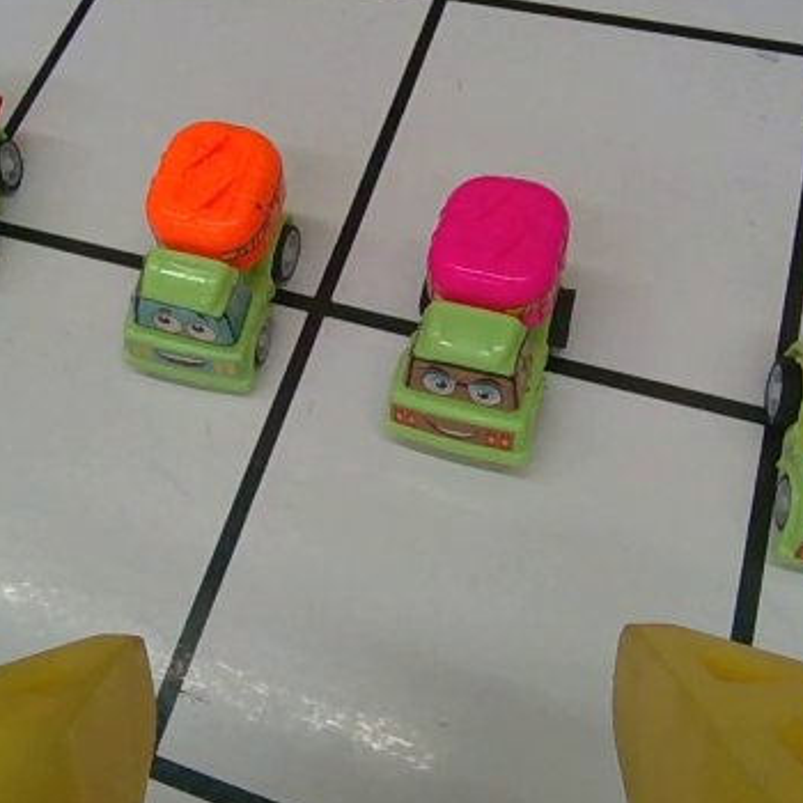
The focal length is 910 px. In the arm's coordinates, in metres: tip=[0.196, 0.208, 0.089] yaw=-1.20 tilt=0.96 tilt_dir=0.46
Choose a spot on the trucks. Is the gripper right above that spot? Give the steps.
Trucks: pixel (492, 317)
Going straight down, the gripper lands at: (432, 744)
Gap right in the image ~ 0.016 m
Gap up in the image ~ 0.070 m
Image right, in the arm's axes = (cos(yaw), sin(yaw)) = (cos(-1.20), sin(-1.20)) = (0.362, -0.932)
Image up, in the arm's axes = (-sin(yaw), cos(yaw)) = (0.932, 0.362)
Move = gap right * image right + gap up * image up = 0.016 * (0.362, -0.932) + 0.070 * (0.932, 0.362) = (0.071, 0.010) m
Goal = tip + move = (0.196, 0.208) + (0.071, 0.010) = (0.267, 0.218) m
Distance to move = sqrt(0.071**2 + 0.010**2) = 0.072 m
Lined up (within 0.02 m)? 0.072 >= 0.02, so no
